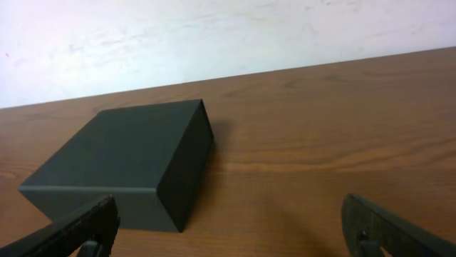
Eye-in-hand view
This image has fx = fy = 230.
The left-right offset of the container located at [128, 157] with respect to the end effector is 0.12 meters to the left.
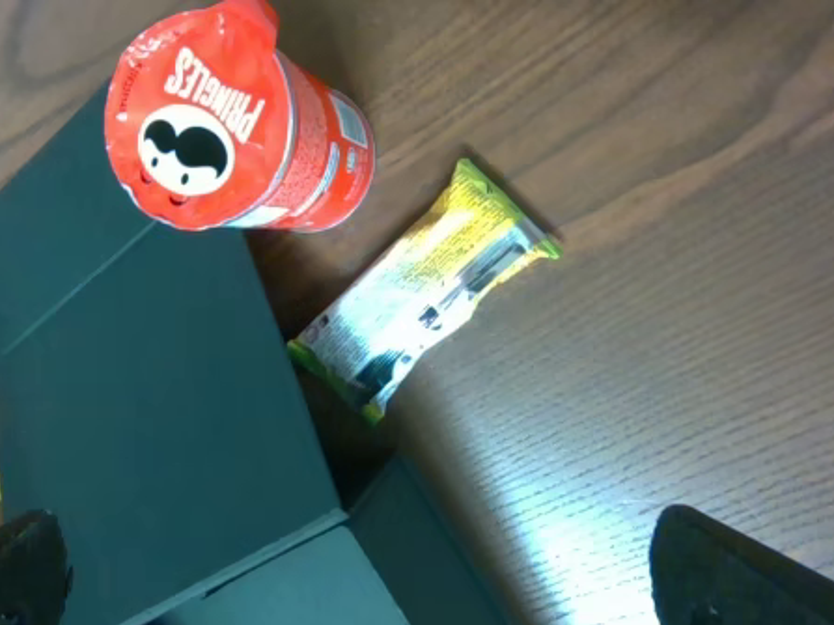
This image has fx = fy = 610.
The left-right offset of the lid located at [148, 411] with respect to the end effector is 0.10 meters to the left.
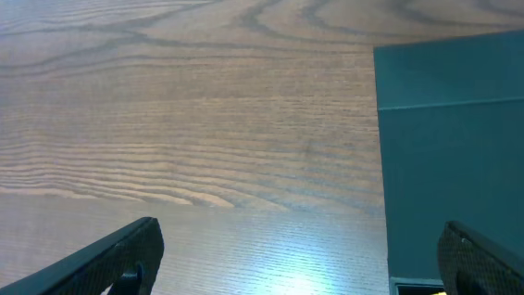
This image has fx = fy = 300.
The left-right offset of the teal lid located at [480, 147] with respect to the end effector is 0.18 meters to the right.
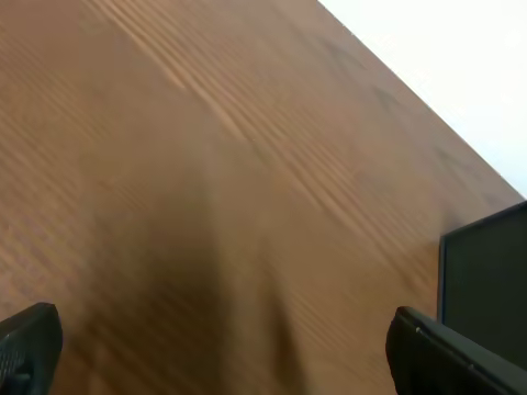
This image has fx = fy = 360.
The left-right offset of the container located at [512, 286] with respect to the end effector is 0.21 meters to the right.
